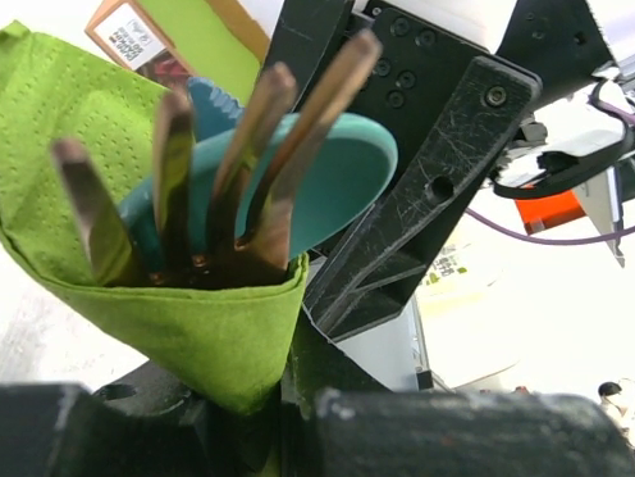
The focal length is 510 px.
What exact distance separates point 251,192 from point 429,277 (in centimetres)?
91.8

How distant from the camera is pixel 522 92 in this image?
0.506 ft

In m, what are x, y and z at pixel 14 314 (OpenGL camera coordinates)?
(-0.185, -0.046, -0.293)

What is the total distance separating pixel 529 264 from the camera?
2.53 meters

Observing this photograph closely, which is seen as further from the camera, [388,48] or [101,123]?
[388,48]

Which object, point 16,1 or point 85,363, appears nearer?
point 85,363

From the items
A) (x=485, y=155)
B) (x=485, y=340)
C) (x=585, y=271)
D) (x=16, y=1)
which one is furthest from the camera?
(x=585, y=271)

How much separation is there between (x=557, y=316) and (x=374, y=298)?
2.47 m

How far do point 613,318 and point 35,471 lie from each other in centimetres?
269.6

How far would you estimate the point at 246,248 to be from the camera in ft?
0.25

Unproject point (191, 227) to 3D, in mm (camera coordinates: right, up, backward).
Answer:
(-19, 2, -74)

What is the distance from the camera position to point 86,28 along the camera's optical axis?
0.44 m

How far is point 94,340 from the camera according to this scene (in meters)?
0.34

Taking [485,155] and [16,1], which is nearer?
[485,155]

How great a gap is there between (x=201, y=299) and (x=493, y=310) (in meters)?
2.34

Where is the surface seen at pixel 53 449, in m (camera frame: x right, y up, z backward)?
(-0.016, -0.013, -0.030)

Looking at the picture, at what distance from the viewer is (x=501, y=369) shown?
2117 millimetres

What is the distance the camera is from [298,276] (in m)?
0.08

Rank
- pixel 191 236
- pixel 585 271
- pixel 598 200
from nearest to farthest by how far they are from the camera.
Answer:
pixel 191 236 < pixel 598 200 < pixel 585 271

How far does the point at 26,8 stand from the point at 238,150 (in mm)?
435

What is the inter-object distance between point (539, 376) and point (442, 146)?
2.40 meters

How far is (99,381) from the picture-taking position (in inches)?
12.92

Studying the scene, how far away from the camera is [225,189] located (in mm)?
70
